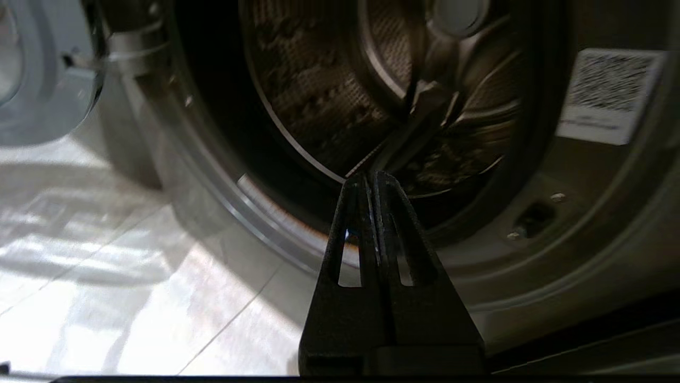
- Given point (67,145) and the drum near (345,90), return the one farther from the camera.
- Point (67,145) is the more distant one.
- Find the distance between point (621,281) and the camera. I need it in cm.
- 25.5 centimeters from the camera.
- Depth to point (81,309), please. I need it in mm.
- Approximately 686 millimeters.
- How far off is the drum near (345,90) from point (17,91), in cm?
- About 49.8 centimeters.
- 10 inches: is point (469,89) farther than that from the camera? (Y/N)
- Y.
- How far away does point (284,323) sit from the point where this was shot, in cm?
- Point (284,323) sits about 73.6 centimeters away.
